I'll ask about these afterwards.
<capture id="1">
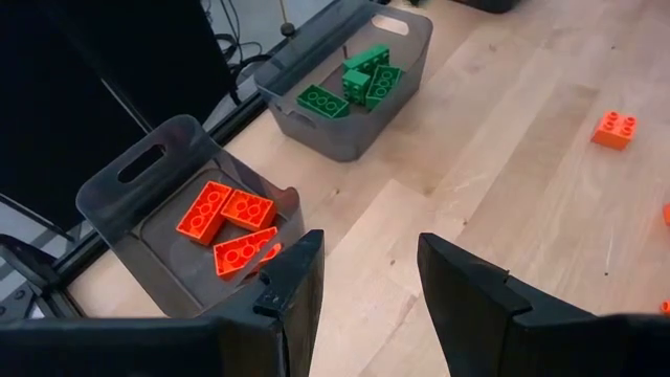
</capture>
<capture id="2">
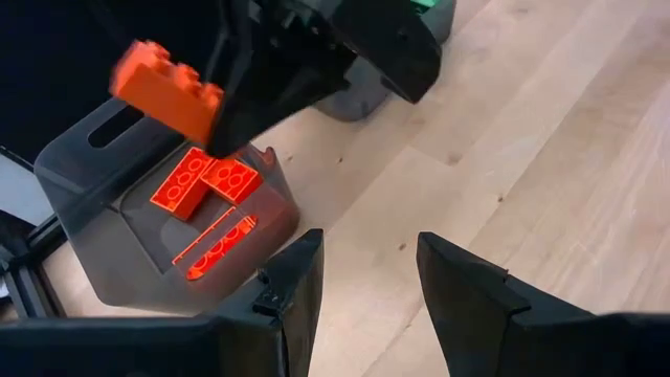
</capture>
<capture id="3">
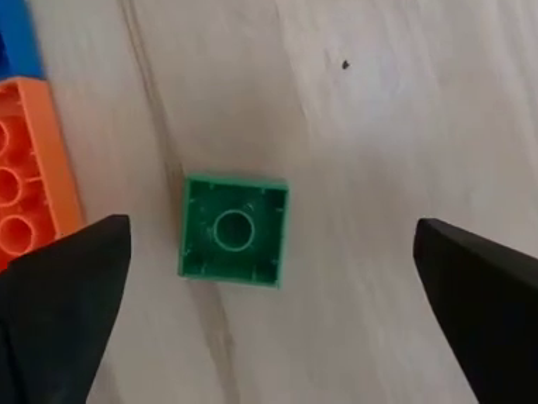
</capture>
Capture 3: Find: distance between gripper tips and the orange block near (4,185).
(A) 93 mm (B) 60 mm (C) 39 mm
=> (A)
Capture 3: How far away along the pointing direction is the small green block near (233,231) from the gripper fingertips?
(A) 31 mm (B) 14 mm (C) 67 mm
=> (A)
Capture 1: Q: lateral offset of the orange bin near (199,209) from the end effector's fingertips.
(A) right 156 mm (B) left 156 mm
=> (B)
